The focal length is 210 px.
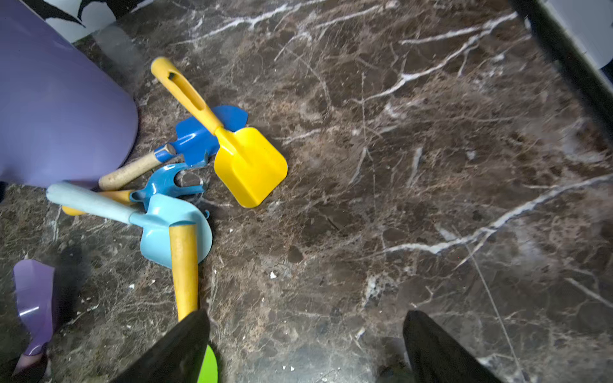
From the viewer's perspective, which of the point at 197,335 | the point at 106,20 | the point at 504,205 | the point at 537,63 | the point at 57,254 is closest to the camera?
the point at 197,335

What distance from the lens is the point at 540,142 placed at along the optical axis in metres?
0.198

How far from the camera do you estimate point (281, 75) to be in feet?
0.927

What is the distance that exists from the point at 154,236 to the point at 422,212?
298 mm

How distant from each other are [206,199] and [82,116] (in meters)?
0.158

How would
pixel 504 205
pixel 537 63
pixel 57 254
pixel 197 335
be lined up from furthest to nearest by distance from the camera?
pixel 57 254 > pixel 537 63 > pixel 504 205 > pixel 197 335

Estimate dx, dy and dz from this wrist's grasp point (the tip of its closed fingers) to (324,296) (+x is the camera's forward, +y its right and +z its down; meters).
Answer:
(0.113, 0.020, 0.040)

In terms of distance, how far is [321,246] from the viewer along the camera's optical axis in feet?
0.723

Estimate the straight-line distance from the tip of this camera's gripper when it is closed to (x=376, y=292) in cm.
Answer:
12.8

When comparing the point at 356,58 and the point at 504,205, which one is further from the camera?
the point at 356,58

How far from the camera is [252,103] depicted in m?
0.282

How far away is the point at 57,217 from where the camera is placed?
312 mm

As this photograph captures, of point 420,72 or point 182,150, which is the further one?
point 182,150

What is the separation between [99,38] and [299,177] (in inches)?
18.42

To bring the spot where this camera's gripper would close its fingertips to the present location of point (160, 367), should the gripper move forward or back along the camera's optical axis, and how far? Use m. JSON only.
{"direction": "back", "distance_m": 0.030}

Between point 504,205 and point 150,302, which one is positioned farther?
point 150,302

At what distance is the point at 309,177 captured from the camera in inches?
9.47

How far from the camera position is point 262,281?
22.5 cm

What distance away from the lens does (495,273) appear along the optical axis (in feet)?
0.600

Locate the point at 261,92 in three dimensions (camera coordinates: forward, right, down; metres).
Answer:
(0.283, -0.056, -0.129)

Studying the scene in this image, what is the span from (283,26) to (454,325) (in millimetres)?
379

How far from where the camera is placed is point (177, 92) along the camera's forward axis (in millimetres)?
254

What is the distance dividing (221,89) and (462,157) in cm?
30.3

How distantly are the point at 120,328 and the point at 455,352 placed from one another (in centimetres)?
33.1

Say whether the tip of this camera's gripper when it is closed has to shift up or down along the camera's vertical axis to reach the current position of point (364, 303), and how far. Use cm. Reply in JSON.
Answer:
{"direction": "down", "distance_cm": 4.2}

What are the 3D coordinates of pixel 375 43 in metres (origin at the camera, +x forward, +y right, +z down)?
(0.262, 0.088, -0.175)

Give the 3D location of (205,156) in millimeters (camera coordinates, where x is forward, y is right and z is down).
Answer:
(265, -121, -46)
